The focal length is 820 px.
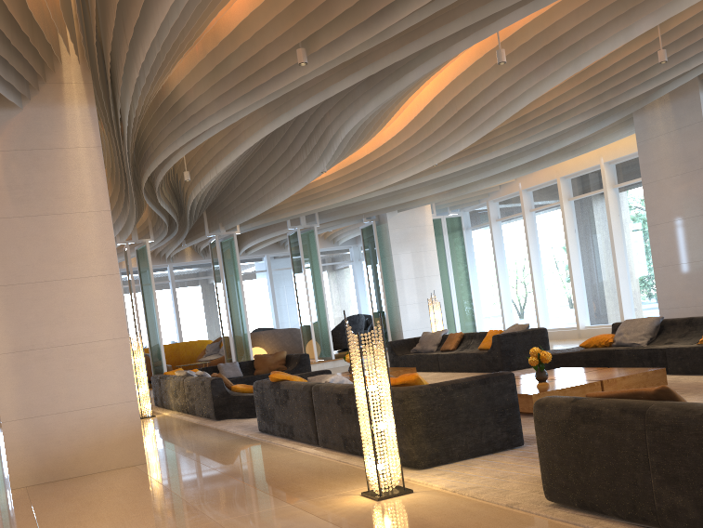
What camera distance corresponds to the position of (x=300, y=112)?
31.1 feet

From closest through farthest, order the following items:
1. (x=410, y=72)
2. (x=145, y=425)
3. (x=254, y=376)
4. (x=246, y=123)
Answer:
1. (x=410, y=72)
2. (x=246, y=123)
3. (x=145, y=425)
4. (x=254, y=376)

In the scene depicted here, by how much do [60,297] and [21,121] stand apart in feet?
5.54

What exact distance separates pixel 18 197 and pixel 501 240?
1445cm

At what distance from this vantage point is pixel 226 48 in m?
8.22

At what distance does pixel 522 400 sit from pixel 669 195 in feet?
19.2

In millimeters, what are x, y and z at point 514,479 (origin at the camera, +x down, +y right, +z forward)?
(1332, 1008, 5031)

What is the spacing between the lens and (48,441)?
7.59 m

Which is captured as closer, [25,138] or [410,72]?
[25,138]

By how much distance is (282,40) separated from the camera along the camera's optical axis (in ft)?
25.7

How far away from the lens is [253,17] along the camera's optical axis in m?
7.70

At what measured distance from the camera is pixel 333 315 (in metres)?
27.6

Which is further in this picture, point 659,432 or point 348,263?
point 348,263

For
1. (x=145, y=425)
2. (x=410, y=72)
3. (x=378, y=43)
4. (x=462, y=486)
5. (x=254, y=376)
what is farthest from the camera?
(x=254, y=376)

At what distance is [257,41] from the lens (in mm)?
7941

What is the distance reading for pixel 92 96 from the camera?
26.7 ft

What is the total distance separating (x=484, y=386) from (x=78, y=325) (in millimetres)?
4055

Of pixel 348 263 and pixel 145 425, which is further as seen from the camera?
pixel 348 263

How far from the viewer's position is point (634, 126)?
494 inches

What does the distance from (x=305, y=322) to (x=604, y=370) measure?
11872 mm

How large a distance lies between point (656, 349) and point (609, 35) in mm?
3477

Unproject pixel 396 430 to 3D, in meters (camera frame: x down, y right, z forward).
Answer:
(1.05, 0.28, 5.13)

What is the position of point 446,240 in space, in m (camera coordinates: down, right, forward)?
(-0.59, 2.43, 21.28)
